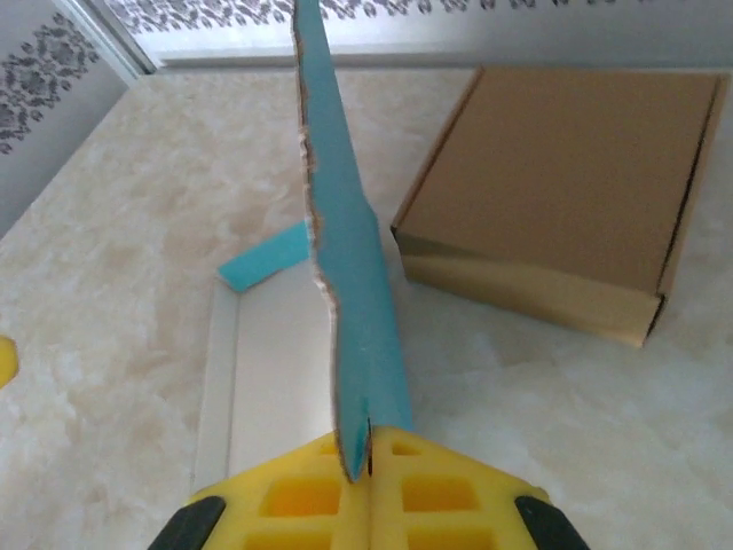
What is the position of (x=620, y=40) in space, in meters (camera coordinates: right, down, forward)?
(0.206, -0.194, 0.362)

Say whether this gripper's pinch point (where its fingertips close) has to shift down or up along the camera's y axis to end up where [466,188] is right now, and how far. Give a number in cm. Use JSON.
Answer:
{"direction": "up", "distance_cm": 9.2}

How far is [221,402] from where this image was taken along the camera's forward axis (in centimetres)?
32.0

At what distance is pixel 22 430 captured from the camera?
0.371 meters

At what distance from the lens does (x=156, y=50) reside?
25.51 inches

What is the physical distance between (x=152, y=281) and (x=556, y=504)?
36.2cm

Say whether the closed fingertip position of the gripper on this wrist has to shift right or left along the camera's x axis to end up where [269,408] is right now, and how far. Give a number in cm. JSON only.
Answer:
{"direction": "left", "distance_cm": 6.6}

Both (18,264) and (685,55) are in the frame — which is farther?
(18,264)

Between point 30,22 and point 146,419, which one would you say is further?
point 30,22

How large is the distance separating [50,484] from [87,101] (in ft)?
1.778

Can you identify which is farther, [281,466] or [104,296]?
[104,296]

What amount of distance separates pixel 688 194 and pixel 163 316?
0.379 meters

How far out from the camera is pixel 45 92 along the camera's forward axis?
60.1 cm

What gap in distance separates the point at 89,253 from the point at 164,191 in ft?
0.326

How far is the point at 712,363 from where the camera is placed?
23.2 centimetres

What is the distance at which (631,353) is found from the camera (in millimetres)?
247

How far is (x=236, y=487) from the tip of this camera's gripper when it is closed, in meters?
0.034

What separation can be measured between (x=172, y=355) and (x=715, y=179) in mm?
402

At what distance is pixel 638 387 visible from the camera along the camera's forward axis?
238mm

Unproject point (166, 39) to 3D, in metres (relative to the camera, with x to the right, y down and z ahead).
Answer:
(-0.276, -0.332, 0.615)

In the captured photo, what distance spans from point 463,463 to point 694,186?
232mm

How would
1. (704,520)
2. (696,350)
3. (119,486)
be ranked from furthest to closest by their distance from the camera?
(119,486) > (696,350) > (704,520)

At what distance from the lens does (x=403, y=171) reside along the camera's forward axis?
0.374 m

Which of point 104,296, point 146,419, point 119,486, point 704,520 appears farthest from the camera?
point 104,296

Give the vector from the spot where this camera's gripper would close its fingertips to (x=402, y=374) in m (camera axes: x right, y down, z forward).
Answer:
(0.022, 0.024, 0.189)

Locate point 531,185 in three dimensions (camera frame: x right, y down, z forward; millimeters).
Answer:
(97, -55, 263)

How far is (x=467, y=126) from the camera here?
0.304 metres
